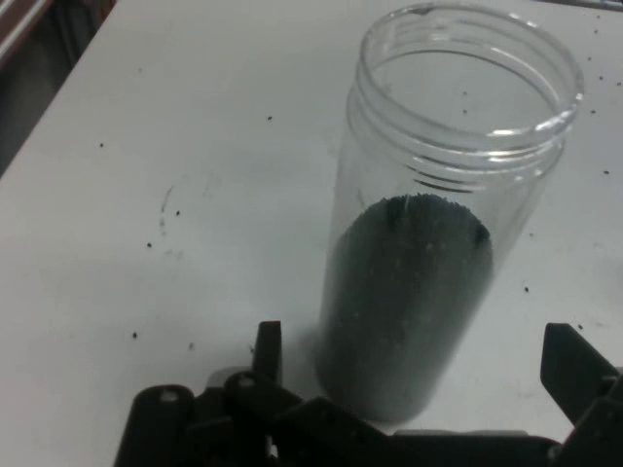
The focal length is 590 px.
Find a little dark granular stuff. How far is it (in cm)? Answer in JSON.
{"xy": [407, 277], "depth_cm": 19.2}
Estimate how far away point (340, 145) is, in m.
0.40
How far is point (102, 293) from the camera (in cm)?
31.8
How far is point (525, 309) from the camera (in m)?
0.33
